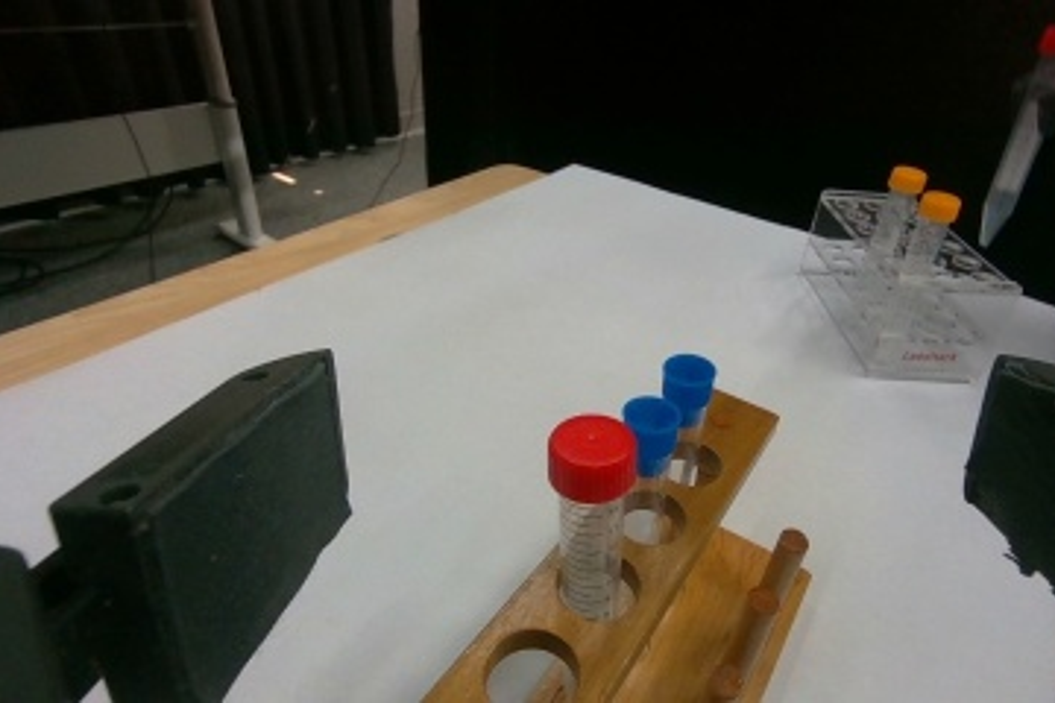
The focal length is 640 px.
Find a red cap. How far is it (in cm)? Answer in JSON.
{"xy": [593, 449], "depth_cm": 14.7}
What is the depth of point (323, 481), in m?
0.083
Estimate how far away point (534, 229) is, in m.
0.578
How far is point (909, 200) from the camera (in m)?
0.413
